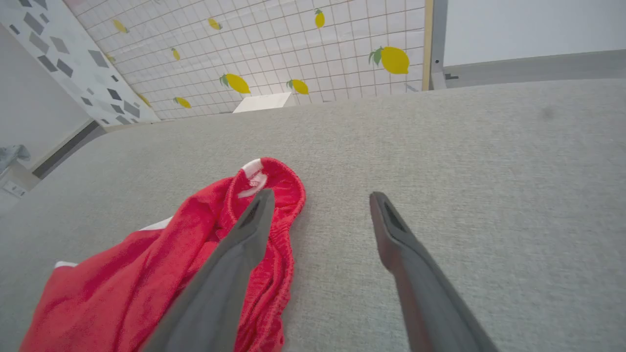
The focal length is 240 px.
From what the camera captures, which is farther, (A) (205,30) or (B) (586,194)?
(A) (205,30)

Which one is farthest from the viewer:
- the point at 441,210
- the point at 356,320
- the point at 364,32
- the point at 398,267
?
the point at 364,32

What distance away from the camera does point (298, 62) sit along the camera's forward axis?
2.445 ft

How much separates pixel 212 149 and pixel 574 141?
0.38 metres

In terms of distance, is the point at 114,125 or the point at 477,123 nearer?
the point at 477,123

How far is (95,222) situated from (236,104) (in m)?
0.74

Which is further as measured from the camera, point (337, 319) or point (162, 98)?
point (162, 98)

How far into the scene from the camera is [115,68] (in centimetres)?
95.2

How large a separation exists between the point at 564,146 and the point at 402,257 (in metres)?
0.22

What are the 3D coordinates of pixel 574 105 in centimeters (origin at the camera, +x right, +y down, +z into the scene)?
(25.0, -6.7, 22.2)

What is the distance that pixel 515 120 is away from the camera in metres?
0.23

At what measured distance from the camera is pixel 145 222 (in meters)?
0.26

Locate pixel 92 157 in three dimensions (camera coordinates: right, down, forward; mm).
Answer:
(-420, -34, 443)

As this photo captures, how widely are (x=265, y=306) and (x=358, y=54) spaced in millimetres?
695

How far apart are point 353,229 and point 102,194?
0.35 m

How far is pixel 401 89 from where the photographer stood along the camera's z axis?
2.334ft

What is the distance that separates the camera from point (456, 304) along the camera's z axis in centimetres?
6.0

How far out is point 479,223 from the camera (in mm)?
167

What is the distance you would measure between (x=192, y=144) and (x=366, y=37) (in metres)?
0.54

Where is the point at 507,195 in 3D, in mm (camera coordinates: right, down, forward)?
(142, 15, 176)

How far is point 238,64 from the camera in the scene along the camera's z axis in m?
0.81

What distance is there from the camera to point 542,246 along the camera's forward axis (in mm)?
148

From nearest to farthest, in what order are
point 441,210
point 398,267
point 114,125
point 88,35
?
point 398,267, point 441,210, point 88,35, point 114,125
